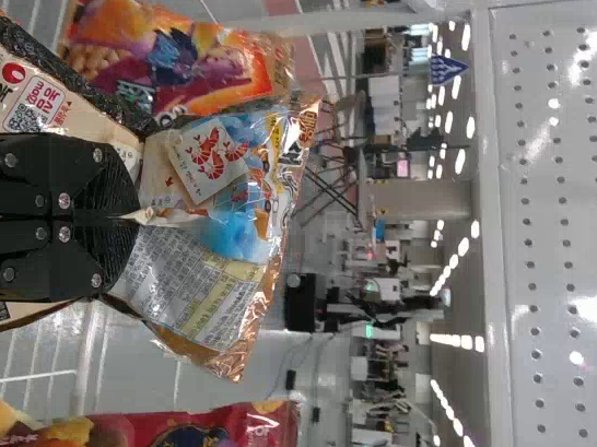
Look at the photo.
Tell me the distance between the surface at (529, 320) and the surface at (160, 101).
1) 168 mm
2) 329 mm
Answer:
2
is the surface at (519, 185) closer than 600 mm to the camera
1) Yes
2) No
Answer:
1
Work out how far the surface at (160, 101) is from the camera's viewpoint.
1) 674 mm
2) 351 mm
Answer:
2
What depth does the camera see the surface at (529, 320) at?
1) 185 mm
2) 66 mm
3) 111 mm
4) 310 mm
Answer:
4
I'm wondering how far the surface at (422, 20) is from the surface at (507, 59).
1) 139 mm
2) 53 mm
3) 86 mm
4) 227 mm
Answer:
3
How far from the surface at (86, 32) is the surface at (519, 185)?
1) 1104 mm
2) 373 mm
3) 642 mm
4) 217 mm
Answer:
2
